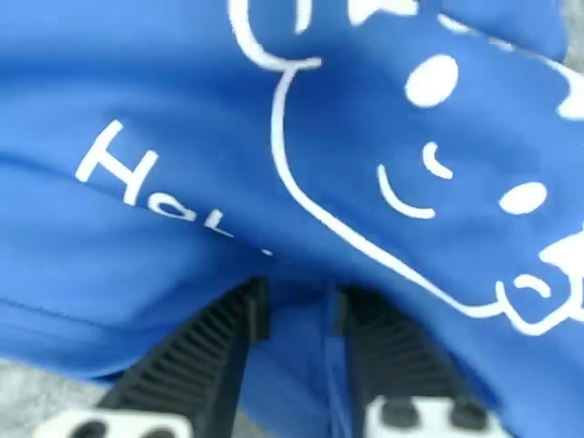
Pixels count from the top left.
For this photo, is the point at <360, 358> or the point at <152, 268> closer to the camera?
the point at <360, 358>
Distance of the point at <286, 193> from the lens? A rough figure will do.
114 mm
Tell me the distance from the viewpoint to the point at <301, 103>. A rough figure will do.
113 mm
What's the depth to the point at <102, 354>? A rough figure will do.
122 mm
